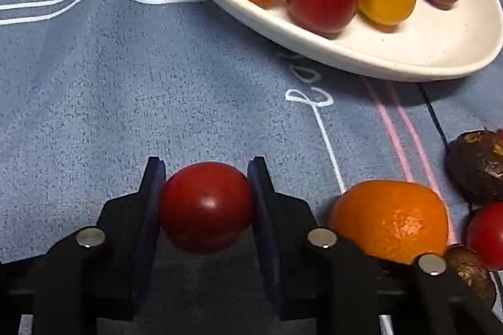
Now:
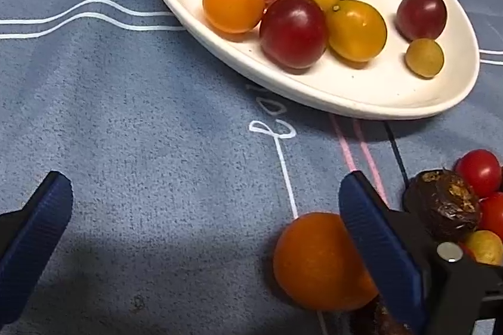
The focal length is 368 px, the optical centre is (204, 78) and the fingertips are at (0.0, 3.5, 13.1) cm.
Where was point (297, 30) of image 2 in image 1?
out of view
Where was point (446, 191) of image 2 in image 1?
[490, 150]
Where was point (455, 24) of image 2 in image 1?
out of view
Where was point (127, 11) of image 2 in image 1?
out of view
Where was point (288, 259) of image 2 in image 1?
[347, 234]
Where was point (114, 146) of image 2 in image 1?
[144, 127]
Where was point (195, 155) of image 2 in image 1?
[232, 130]
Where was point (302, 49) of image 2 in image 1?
[334, 11]
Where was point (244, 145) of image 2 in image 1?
[283, 116]
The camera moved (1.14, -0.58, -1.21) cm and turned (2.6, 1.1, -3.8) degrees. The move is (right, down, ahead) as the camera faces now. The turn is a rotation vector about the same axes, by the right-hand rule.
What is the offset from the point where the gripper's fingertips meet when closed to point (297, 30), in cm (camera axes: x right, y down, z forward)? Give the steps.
Match in image 1: out of view, so can't triangulate
Estimated depth ≈ 18.2 cm
Right of the camera = (x − centre x) × depth / focal length = (297 − 204) × 18.2 / 368 = 4.6 cm
Down from the camera = (y − centre y) × depth / focal length = (30 − 78) × 18.2 / 368 = -2.4 cm
From the fingertips = (right, down, depth) − fingertips = (4.6, -2.4, 18.2) − (0.0, 3.5, 13.1) = (4.6, -5.9, 5.1) cm
Would closing now pinch that exact spot? no
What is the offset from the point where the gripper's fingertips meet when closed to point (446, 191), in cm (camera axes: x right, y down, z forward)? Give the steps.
Match in image 1: (490, 150)
Lens distortion: too large to triangulate
Estimated depth ≈ 14.4 cm
Right of the camera ≈ 11.7 cm
Down from the camera ≈ 5.4 cm
From the fingertips = (right, down, depth) − fingertips = (11.7, 5.4, 14.4) − (0.0, 3.5, 13.1) = (11.7, 1.9, 1.3) cm
Would closing now pinch that exact spot? no
